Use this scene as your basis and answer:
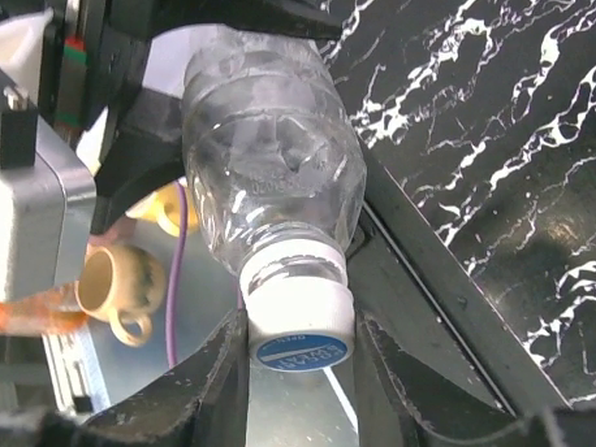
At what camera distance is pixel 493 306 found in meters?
0.42

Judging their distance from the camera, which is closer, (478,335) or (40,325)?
(478,335)

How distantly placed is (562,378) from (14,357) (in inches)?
99.91

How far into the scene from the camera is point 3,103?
0.366 feet

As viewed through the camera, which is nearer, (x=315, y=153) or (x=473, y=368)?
(x=315, y=153)

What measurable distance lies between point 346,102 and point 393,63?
0.210 feet

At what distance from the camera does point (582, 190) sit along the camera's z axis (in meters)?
0.40

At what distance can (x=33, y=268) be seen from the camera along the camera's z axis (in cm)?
13.4

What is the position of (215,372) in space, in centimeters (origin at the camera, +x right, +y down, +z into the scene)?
(-1.6, 2.8, 9.6)

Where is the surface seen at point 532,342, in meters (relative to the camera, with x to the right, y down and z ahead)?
(0.187, 0.095, 0.395)

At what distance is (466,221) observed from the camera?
17.83 inches

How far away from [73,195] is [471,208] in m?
0.39

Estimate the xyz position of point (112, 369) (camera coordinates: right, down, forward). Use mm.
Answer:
(-268, 212, 728)

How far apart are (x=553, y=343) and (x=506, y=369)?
4.4 centimetres

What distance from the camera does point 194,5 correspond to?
0.17 m

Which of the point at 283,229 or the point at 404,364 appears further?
the point at 283,229

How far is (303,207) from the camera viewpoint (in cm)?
15.2

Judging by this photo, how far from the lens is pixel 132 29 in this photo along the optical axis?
15.6 centimetres

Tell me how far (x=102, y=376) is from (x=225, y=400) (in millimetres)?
720

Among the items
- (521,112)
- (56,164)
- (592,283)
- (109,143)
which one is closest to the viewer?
(56,164)

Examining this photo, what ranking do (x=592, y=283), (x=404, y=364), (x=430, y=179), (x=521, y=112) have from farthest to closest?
(x=430, y=179)
(x=521, y=112)
(x=592, y=283)
(x=404, y=364)

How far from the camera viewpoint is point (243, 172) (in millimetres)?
158

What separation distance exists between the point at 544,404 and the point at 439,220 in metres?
0.18
